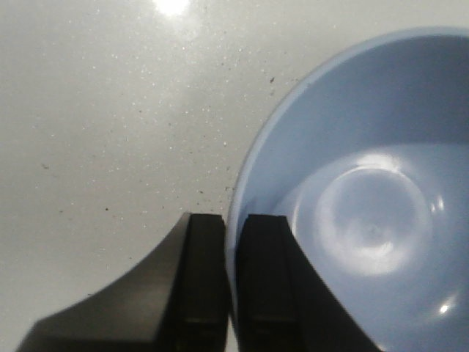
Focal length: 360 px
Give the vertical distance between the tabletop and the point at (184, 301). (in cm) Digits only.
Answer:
8.7
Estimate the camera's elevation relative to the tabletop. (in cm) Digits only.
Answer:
16.5
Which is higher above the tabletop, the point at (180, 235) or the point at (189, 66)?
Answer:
point at (180, 235)
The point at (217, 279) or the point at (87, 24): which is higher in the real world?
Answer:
point at (217, 279)
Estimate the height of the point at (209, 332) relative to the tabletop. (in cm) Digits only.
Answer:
9.1
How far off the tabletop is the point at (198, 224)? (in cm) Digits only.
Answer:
5.6
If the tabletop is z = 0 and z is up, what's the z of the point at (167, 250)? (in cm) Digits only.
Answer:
7.3
